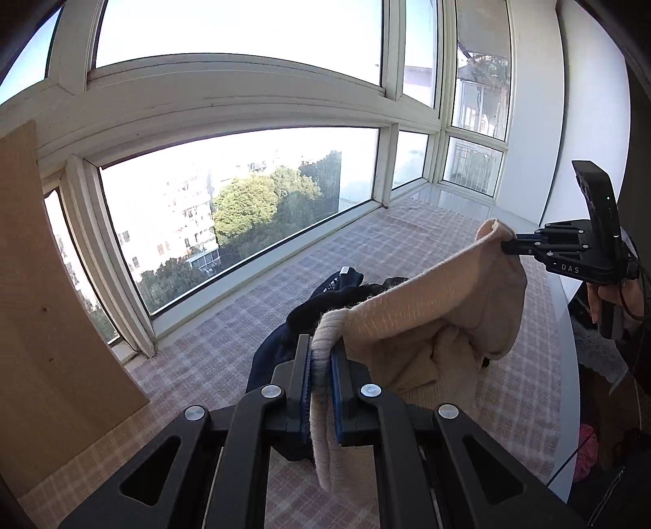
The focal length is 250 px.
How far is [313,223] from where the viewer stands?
0.69 meters

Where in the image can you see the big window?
[228,212]

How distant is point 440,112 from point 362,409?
1572 mm

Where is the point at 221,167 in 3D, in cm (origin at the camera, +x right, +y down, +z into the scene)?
(-18.0, -19.3, 39.6)

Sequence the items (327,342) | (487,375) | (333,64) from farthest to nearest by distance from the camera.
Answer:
1. (333,64)
2. (487,375)
3. (327,342)

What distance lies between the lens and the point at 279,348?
1.108 ft

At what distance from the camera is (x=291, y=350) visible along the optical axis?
12.63 inches

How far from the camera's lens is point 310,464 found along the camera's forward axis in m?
0.23

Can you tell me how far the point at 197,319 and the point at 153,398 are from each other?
6.96 inches

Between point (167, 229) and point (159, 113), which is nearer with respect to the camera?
point (159, 113)

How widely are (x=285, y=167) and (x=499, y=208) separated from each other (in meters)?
1.26

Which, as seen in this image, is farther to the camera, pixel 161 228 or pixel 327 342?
pixel 161 228

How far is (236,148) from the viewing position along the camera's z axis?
40.0 cm

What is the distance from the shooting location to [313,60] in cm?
41.9

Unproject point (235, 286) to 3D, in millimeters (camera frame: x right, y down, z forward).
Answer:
(-174, 26, 487)

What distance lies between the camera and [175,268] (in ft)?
1.31

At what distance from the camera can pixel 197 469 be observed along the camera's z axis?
44 mm

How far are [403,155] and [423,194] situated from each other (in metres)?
0.22
